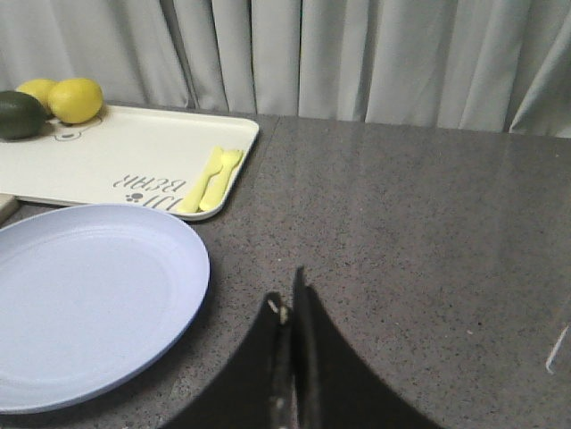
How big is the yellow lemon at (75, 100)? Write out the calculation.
Physical size ≈ 6.6 cm
Opposite edges: (75, 78), (75, 122)
Size in pixels = 122 − 78 = 44 px
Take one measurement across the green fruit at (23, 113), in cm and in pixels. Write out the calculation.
Physical size ≈ 6.1 cm
Opposite edges: (23, 93), (23, 138)
Size in pixels = 138 − 93 = 45 px
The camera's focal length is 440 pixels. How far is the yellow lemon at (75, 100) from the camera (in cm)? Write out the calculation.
Distance from the camera = focal length × physical size ÷ size in pixels = 440 × 6.6 ÷ 44 = 66.0 cm
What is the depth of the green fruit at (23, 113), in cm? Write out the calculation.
Distance from the camera = focal length × physical size ÷ size in pixels = 440 × 6.1 ÷ 45 = 59.6 cm
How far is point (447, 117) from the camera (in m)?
0.711
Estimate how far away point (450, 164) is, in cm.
61.4
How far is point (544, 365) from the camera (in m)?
0.346
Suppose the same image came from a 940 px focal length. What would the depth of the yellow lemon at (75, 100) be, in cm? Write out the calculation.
Distance from the camera = focal length × physical size ÷ size in pixels = 940 × 6.6 ÷ 44 = 141.0 cm
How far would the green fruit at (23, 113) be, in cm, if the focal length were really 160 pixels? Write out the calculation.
Distance from the camera = focal length × physical size ÷ size in pixels = 160 × 6.1 ÷ 45 = 21.7 cm
